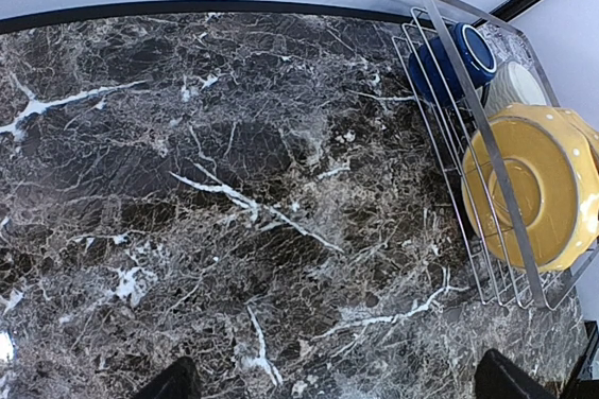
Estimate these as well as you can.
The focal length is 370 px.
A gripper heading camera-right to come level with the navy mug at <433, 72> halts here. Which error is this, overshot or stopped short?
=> stopped short
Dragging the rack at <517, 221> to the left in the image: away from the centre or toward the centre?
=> toward the centre
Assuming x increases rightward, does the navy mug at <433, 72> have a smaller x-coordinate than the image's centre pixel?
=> no
